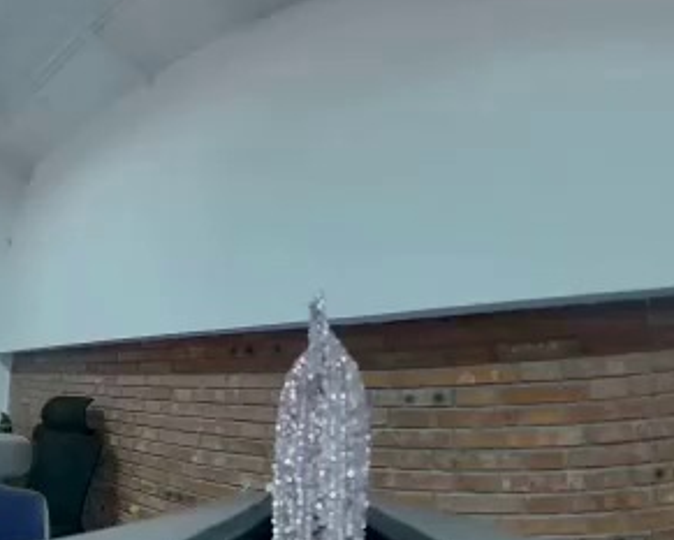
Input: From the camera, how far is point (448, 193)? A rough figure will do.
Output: It's roughly 38 in from the lens.
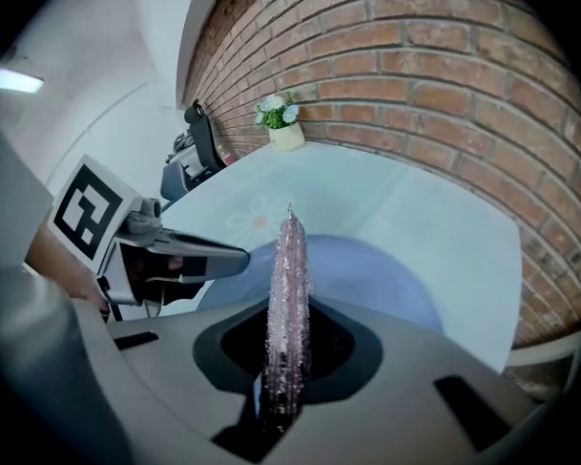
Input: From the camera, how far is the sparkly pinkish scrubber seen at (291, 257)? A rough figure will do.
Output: It's roughly 3 in from the lens.
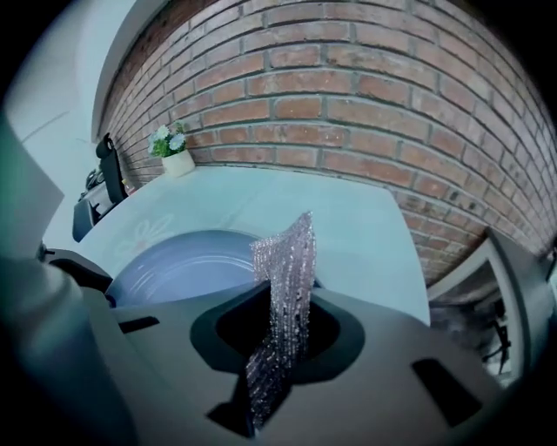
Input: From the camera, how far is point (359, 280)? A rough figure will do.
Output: It's roughly 5 in from the lens.
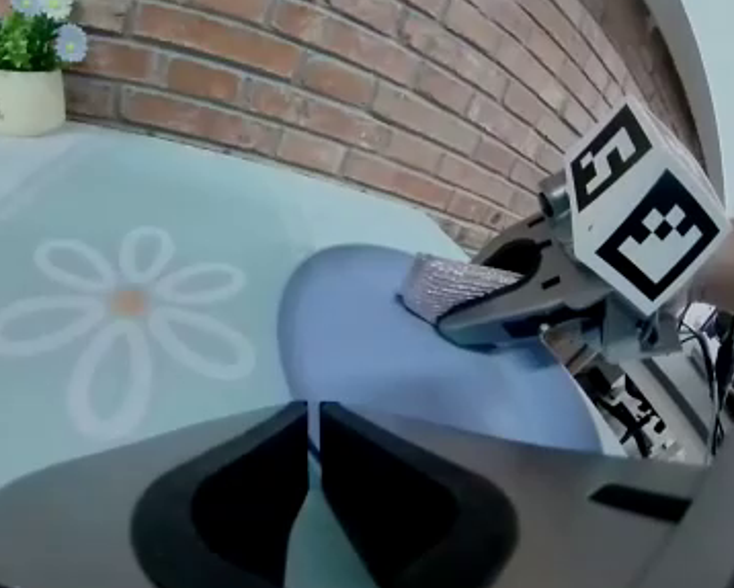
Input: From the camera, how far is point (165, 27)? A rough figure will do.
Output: It's roughly 10 in from the lens.
